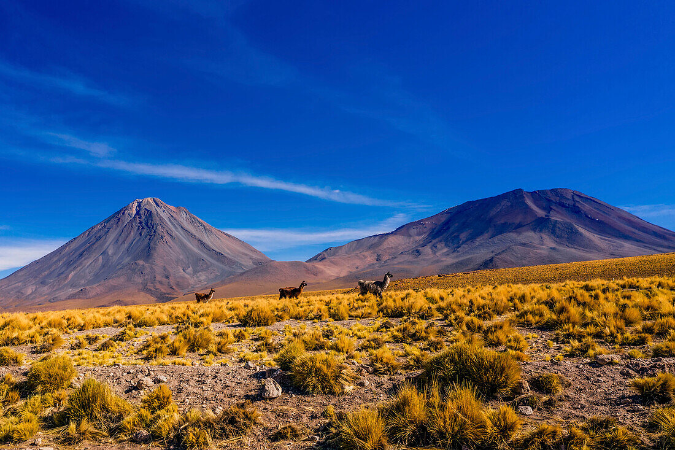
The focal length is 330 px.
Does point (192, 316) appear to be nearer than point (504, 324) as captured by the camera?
No

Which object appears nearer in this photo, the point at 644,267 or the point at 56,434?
the point at 56,434

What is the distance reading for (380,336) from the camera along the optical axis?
34.3ft

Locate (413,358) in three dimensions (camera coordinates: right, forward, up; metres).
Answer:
(1.73, 7.63, -3.04)

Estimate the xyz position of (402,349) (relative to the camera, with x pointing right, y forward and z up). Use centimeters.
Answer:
(174, 896, -334)

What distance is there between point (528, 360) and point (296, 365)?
507 centimetres

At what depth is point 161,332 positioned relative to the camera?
41.5 ft

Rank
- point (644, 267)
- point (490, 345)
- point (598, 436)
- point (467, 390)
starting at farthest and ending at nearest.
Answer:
point (644, 267)
point (490, 345)
point (467, 390)
point (598, 436)

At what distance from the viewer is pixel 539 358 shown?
7625 millimetres

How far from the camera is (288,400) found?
629 centimetres

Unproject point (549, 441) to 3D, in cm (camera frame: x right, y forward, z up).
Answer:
(280, 441, -285)

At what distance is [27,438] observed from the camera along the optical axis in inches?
213

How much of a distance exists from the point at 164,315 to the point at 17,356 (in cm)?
733

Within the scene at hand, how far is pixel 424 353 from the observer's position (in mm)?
7820

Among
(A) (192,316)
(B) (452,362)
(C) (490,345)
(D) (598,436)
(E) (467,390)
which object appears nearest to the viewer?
(D) (598,436)

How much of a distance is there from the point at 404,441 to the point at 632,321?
30.6ft

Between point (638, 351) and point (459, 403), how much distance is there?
16.8ft

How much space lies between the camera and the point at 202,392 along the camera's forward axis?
6684mm

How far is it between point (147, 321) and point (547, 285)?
23.2 metres

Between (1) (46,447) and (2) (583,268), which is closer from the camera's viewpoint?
(1) (46,447)

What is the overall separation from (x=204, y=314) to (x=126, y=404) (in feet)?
33.6

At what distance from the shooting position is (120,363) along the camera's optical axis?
8469 mm

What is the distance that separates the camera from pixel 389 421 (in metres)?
5.08
